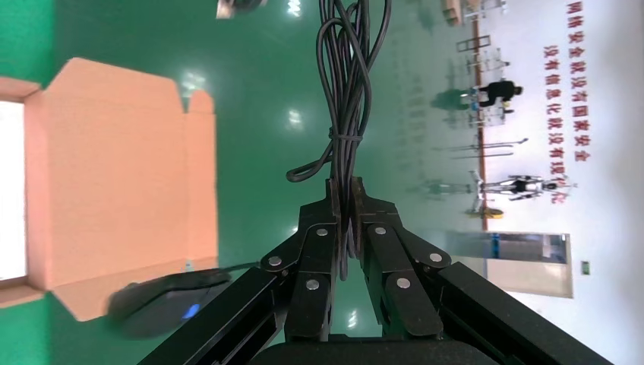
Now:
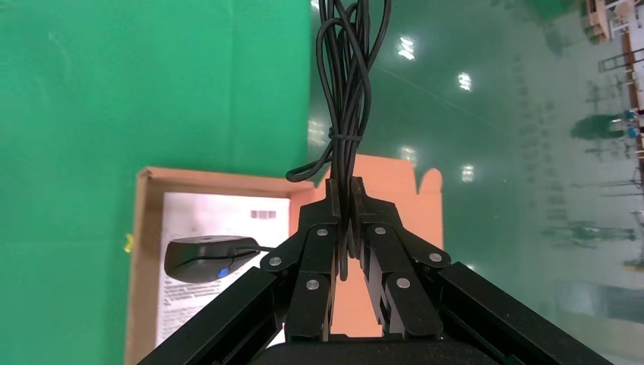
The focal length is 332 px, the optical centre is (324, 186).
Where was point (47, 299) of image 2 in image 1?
out of view
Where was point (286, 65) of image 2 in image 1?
out of view
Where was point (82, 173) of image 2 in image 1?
out of view
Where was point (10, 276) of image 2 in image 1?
out of view
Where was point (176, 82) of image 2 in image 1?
out of view
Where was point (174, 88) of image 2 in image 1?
out of view
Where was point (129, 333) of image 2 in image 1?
out of view
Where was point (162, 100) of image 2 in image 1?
out of view
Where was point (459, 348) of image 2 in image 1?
on the gripper
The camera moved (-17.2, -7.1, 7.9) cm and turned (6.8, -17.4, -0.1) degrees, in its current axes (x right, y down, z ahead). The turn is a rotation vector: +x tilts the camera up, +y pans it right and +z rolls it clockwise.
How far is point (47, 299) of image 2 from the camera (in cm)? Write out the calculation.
Same point in image 1: out of view, so can't triangulate
Depth ≈ 26.5 cm
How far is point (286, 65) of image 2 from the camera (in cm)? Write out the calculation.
Same point in image 1: out of view, so can't triangulate
Depth ≈ 44.7 cm
